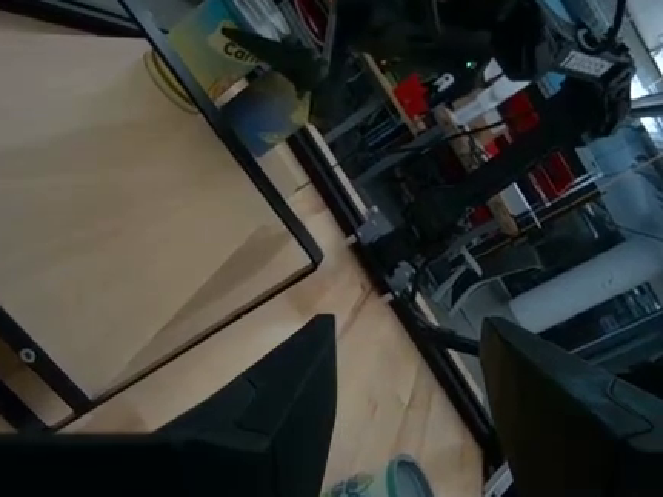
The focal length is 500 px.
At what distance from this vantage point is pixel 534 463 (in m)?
0.078

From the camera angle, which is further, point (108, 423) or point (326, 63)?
point (326, 63)

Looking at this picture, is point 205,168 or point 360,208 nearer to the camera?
point 205,168

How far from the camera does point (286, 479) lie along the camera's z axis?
64mm

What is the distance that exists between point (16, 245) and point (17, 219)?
0.054ft

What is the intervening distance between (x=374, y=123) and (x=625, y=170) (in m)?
2.178

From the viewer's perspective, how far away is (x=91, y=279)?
0.283 metres

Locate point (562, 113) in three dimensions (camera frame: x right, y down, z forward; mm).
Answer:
(296, -174, 617)

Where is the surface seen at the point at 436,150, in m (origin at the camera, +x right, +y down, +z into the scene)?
(0.617, -0.578, 2.893)

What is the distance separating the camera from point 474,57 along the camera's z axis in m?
0.394

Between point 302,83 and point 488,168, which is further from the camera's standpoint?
point 488,168

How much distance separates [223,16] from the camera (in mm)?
434

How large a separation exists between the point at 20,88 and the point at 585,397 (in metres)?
0.352

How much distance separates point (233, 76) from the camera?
1.491ft

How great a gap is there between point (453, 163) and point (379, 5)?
2624mm

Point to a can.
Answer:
(245, 65)

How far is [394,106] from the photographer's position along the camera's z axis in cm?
271.9

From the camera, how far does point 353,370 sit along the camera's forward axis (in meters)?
0.582
